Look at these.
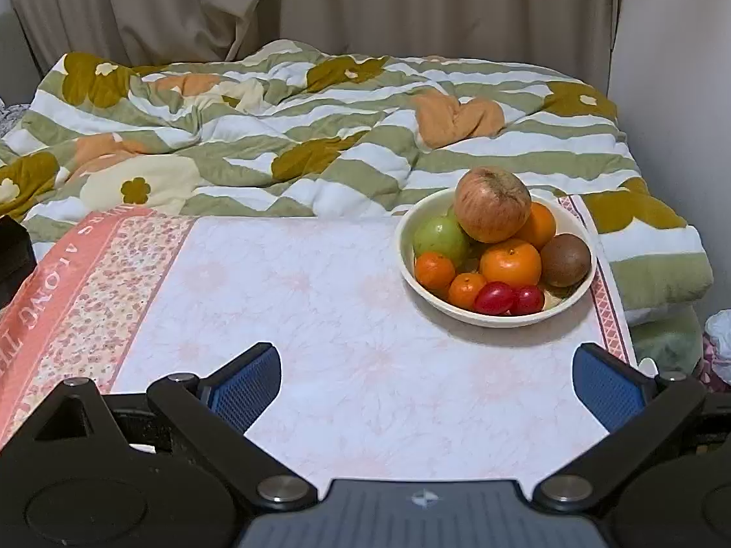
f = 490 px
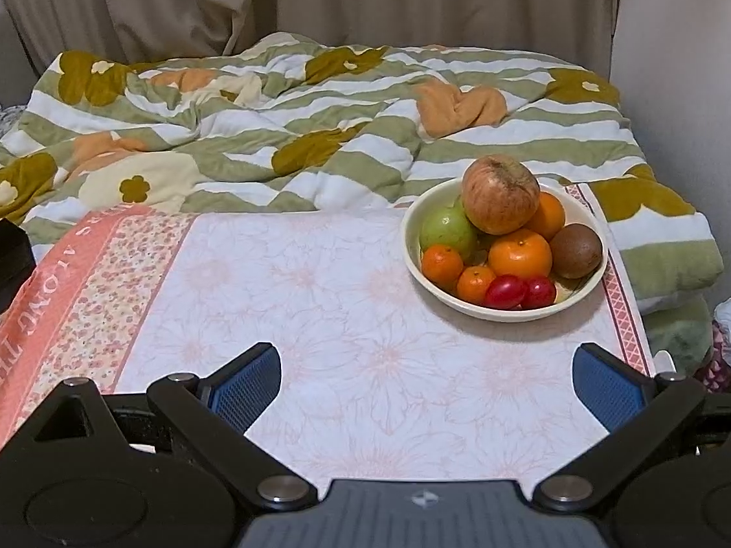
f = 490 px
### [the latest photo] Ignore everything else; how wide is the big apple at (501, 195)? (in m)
~0.070 meters.

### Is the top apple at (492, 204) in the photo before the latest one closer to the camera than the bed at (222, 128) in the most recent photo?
Yes.

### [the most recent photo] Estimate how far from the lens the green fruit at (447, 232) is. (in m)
~0.442 meters.

